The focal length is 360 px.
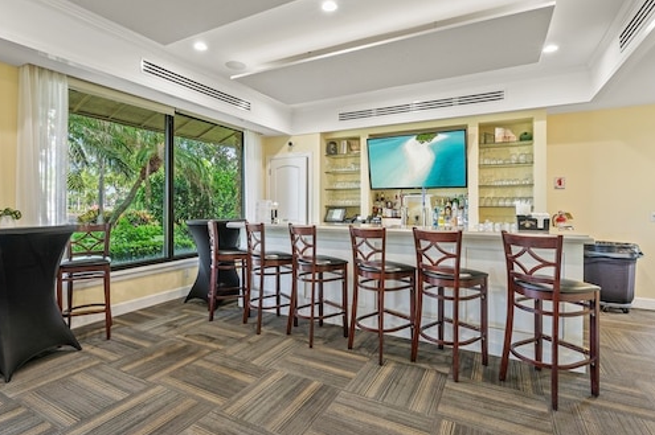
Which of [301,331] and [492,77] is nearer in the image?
[301,331]

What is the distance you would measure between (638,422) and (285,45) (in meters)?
4.02

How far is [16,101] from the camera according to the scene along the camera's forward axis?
3059 millimetres

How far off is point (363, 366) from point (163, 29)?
135 inches

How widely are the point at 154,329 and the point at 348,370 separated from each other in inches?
80.4

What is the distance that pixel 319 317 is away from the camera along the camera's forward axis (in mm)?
3429

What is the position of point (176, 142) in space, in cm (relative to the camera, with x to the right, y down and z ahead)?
(-207, -103, 472)

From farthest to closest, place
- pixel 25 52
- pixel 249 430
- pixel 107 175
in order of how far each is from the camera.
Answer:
pixel 107 175 → pixel 25 52 → pixel 249 430

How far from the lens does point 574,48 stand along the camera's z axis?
12.7ft

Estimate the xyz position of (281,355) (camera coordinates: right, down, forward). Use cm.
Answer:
(-40, 115, 310)

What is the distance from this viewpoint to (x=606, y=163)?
5024mm

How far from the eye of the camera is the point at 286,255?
3813 mm

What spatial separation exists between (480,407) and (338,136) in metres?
4.53

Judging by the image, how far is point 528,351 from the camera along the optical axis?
10.1ft

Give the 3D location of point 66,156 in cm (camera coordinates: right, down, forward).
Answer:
(-255, -60, 332)

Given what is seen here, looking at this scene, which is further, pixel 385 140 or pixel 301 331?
pixel 385 140

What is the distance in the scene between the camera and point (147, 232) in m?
4.45

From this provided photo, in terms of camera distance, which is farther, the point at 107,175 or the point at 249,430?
the point at 107,175

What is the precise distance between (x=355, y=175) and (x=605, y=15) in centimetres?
367

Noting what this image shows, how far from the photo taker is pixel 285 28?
332 cm

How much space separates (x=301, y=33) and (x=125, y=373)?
3332mm

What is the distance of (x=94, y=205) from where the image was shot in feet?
12.6

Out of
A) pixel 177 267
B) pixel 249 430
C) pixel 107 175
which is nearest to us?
pixel 249 430
